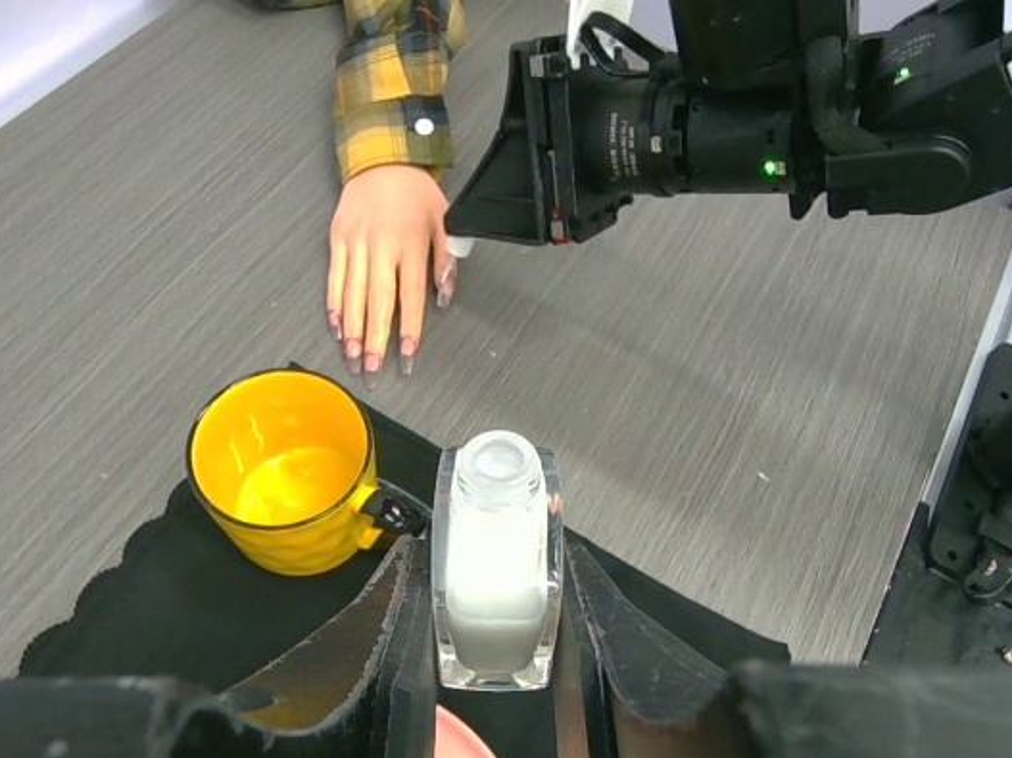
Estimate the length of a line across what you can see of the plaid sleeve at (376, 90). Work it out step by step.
True size ≈ 7.8 cm
Edge pixels: (337, 90), (442, 90)
Size in pixels = 442 - 337 = 105 px
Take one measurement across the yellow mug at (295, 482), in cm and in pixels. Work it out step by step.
True size ≈ 11.1 cm
Edge pixels: (241, 381), (340, 565)
Size in pixels = √((340 - 241)² + (565 - 381)²) = 209 px
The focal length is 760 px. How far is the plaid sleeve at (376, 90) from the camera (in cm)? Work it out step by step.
Depth = focal length × true size / size in pixels = 760 × 7.8 / 105 = 56.5 cm
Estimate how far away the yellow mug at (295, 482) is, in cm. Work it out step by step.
Depth = focal length × true size / size in pixels = 760 × 11.1 / 209 = 40.4 cm
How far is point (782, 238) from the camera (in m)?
0.579
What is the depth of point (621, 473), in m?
0.475
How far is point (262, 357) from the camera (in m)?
0.487
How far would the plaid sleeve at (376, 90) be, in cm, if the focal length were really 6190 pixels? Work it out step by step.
Depth = focal length × true size / size in pixels = 6190 × 7.8 / 105 = 459.8 cm
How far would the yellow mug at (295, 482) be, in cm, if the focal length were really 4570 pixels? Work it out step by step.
Depth = focal length × true size / size in pixels = 4570 × 11.1 / 209 = 242.7 cm
